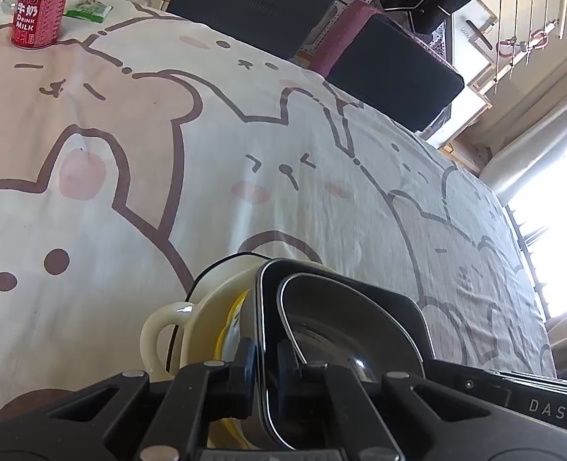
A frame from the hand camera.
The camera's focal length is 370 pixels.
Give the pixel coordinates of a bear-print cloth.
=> [70, 146]
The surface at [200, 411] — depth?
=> roughly 7.1 cm
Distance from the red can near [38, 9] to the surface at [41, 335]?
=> roughly 36.8 cm
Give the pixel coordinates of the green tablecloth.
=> This image doesn't seem to have a green tablecloth in it.
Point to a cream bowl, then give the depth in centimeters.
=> [205, 311], 20.5 cm
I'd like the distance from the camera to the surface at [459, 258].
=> roughly 56.9 cm
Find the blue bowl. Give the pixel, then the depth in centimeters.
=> I'd need a view that shows the blue bowl, and this one doesn't.
